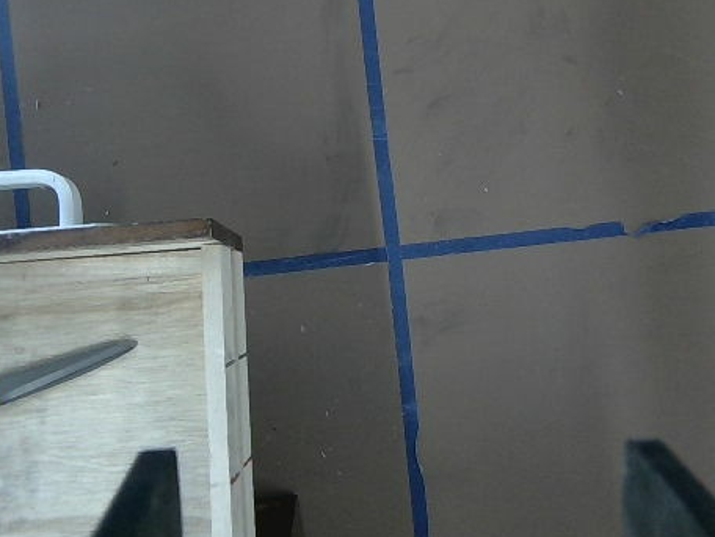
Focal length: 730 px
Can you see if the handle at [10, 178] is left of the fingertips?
yes
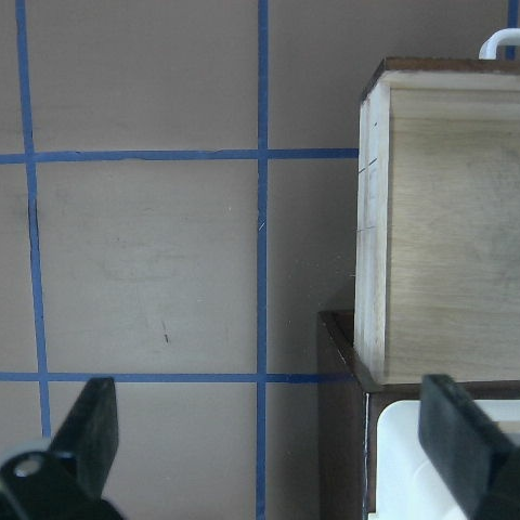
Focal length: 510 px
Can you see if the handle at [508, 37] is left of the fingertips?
no
